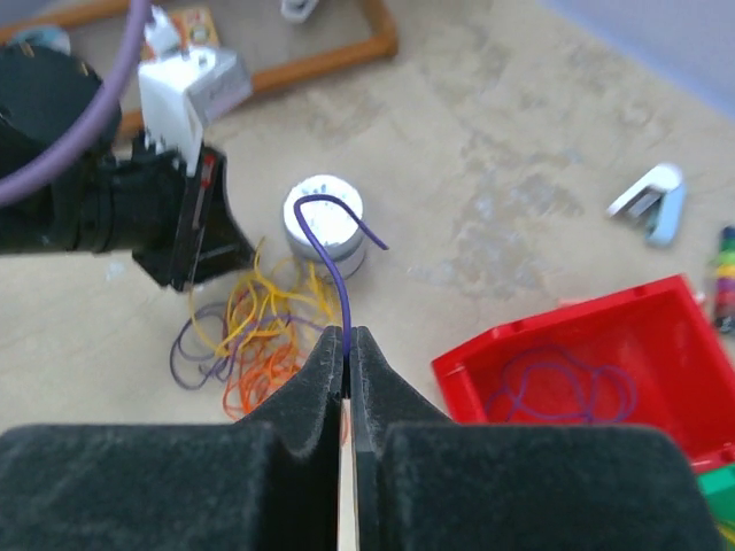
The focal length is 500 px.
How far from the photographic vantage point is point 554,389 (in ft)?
1.30

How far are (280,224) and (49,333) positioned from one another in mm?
222

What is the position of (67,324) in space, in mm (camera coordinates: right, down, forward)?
(-263, 43, 424)

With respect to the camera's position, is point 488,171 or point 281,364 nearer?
point 281,364

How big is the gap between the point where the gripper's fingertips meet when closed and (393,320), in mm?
274

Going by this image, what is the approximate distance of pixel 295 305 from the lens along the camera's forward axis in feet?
1.40

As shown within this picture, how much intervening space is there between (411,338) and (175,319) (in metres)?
0.20

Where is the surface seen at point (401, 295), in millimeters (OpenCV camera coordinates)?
(29, 17, 429)

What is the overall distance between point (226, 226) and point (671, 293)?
0.32 metres

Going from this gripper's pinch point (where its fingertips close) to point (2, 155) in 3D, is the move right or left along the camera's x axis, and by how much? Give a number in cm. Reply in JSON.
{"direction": "left", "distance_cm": 14.9}

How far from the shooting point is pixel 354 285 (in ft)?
1.42

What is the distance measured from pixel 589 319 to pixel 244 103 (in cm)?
38.3

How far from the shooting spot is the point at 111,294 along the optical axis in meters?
0.43

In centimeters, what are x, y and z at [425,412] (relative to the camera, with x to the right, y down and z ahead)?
(0.9, 2.2, 8.1)

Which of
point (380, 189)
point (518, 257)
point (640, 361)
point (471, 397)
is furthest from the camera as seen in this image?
point (380, 189)

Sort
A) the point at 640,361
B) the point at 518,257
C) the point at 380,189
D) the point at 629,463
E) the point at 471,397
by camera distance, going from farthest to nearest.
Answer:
the point at 380,189, the point at 518,257, the point at 640,361, the point at 471,397, the point at 629,463

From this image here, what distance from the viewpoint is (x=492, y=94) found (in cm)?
50.7

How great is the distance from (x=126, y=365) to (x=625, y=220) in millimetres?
452

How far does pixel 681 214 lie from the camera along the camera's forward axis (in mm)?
454

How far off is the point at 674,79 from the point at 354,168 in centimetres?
33.6

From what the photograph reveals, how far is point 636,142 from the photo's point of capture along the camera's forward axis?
0.48 metres

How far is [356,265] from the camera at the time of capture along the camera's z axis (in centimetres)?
42.6

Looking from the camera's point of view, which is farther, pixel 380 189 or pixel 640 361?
pixel 380 189

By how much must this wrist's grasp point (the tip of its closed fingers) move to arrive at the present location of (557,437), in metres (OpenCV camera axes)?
(0.019, -0.007, -0.115)

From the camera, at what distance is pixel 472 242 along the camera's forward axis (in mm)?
446

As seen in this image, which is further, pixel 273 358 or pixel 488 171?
pixel 488 171

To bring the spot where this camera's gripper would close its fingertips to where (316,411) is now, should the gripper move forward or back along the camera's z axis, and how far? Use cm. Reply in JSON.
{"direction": "back", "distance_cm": 6.7}
